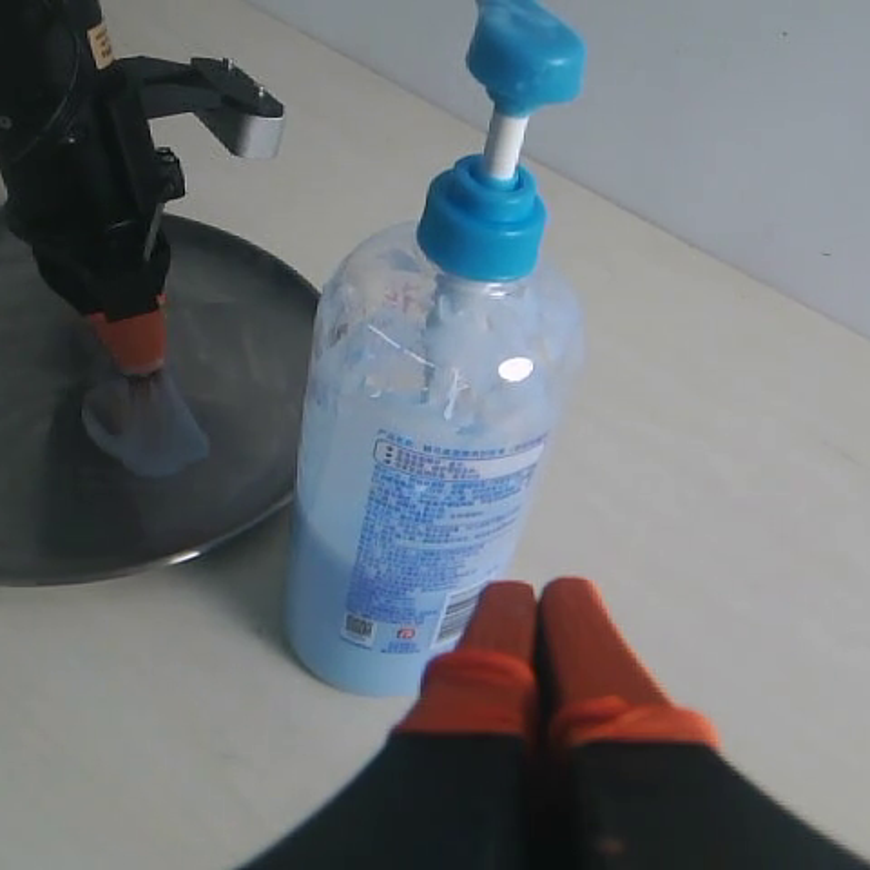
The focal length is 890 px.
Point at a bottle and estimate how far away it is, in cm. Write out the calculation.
Location: (446, 345)
Edge pixels: (319, 303), (567, 390)
Span in pixels = sqrt((567 - 319)^2 + (390 - 303)^2) = 263 px
Actual span: about 8.0 cm
Depth = focal length * actual span / span in pixels = 890 * 8.0 / 263 = 27.1 cm
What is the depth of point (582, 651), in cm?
9.5
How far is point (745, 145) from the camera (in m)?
0.62
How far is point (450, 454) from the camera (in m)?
0.26
